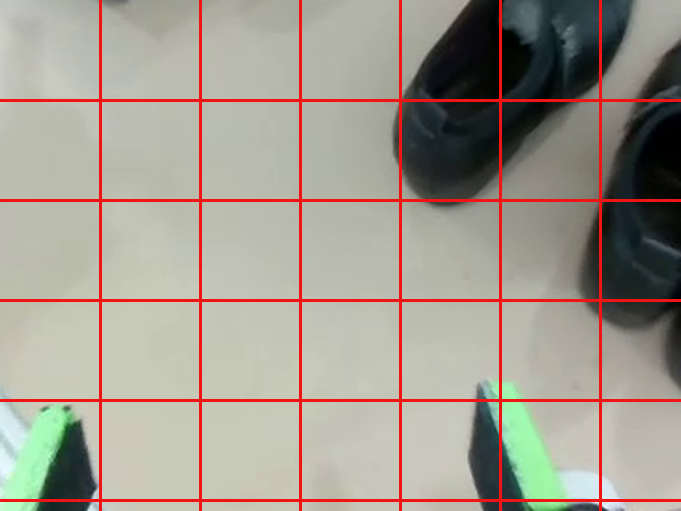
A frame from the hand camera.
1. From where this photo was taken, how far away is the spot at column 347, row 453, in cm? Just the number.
41.2
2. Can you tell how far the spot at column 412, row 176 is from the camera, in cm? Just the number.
42.4
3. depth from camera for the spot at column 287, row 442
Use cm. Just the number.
41.9
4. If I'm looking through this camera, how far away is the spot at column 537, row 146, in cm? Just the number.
45.5
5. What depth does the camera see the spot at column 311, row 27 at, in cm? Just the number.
51.3
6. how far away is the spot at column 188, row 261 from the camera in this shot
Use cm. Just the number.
46.7
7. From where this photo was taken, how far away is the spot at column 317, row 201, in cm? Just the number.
46.7
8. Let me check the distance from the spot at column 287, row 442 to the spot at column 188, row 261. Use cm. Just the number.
14.5
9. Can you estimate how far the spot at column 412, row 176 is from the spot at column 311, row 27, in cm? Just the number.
17.1
